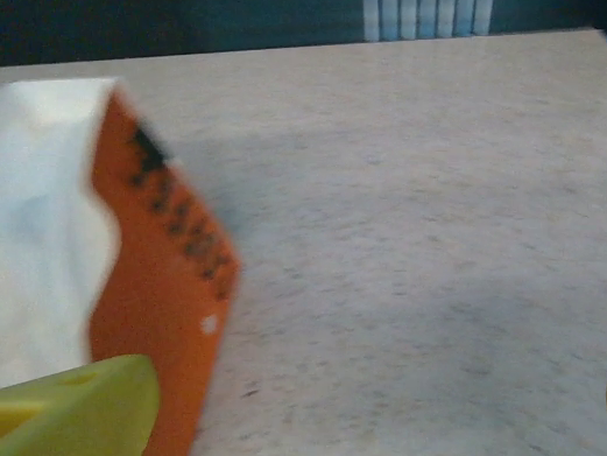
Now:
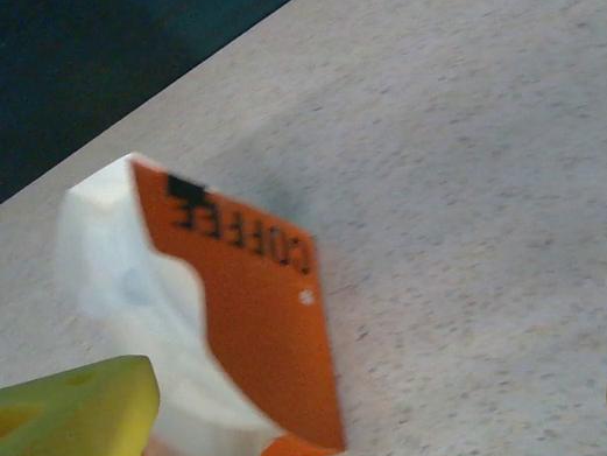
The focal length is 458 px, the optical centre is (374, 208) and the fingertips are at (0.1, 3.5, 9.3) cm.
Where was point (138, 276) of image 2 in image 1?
[45, 207]
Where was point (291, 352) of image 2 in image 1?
[165, 381]
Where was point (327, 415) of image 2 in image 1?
out of view
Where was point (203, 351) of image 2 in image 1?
[77, 330]
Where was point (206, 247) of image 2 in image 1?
[141, 215]
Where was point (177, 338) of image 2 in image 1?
[48, 299]
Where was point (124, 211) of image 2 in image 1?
[68, 133]
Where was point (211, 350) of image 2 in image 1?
[88, 332]
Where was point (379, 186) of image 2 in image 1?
[332, 245]
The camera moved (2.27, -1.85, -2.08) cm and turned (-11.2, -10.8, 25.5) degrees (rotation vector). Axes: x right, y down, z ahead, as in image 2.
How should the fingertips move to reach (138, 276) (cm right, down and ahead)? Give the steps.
Same point in image 1: (45, 207)
Lens distortion: small
Corrected for the turn = (45, 207) rotated by (11.2, 10.8, -25.5) degrees = (170, 234)
Parallax in y = 234 - 276 = -42 px
Pixels from centre = 234 - 208 = 26 px
Depth = (focal length * move down - pixels from centre * move ahead) / parallax = (458 * (-1.85) - 26 * (-2.08)) / (-42) = (-847.3 - (-54.08)) / (-42) = -793.22 / (-42) = 18.9 cm
Right of the camera = (x - centre x) * depth / focal length = (138 - 374) * 18.9 / 458 = -9.7 cm
Down from the camera = (y - centre y) * depth / focal length = (276 - 208) * 18.9 / 458 = 2.8 cm
From the fingertips = (right, down, depth) - fingertips = (-9.7, 2.8, 18.9) - (0.1, 3.5, 9.3) = (-9.8, -0.7, 9.6) cm
Between the fingers? no
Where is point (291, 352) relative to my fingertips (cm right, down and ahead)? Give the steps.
Same point in image 1: (165, 381)
Lens distortion: small
Corrected for the turn = (165, 381) rotated by (11.2, 10.8, -25.5) degrees = (333, 327)
Parallax in x = 333 - 291 = 42 px
Pixels from centre = 333 - 374 = -41 px
Depth = (focal length * move right - pixels from centre * move ahead) / parallax = (458 * 2.27 - (-41) * (-2.08)) / 42 = (1039.66 - 85.28) / 42 = 954.38 / 42 = 22.7 cm
Right of the camera = (x - centre x) * depth / focal length = (291 - 374) * 22.7 / 458 = -4.1 cm
Down from the camera = (y - centre y) * depth / focal length = (352 - 208) * 22.7 / 458 = 7.1 cm
From the fingertips = (right, down, depth) - fingertips = (-4.1, 7.1, 22.7) - (0.1, 3.5, 9.3) = (-4.2, 3.6, 13.4) cm
Between the fingers? no
